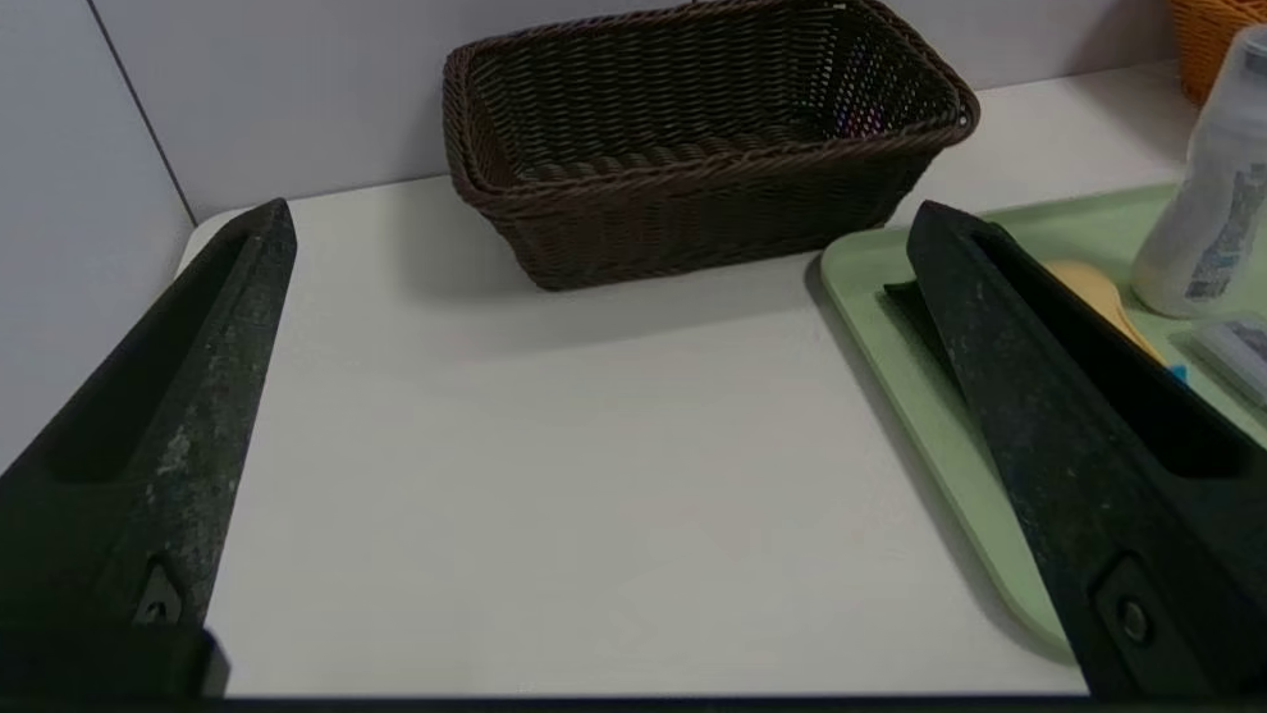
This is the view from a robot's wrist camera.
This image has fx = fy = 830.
* **range the upright bottle located at (1227, 169) to the dark basket located at (701, 131):** 30.7 cm
* **depth at the dark basket located at (701, 131):** 60.8 cm
* **the dark basket located at (701, 131) real-world length:** 28.6 cm
* **the upright bottle located at (1227, 169) depth estimate:** 37.7 cm
